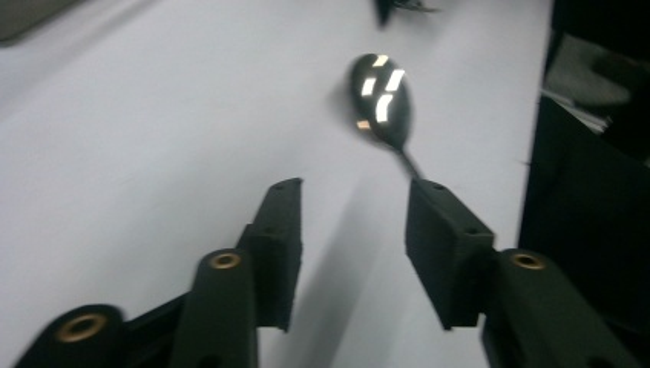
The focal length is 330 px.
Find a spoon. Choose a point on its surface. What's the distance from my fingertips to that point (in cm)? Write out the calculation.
Where the fingertips would meet: pixel (353, 206), depth ~ 11.4 cm
Spoon: pixel (377, 86), depth ~ 16.5 cm
Forward = object depth - fingertip depth = 16.5 - 11.4 = 5.1 cm
Right of the fingertips ~ 1.7 cm
Down from the fingertips ~ -5.6 cm
Distance = sqrt(forward**2 + right**2 + down**2) = sqrt(5.1**2 + 1.7**2 + (-5.6)**2) = 7.8 cm
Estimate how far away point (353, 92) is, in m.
0.167
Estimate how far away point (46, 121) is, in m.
0.151
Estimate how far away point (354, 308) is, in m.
0.126
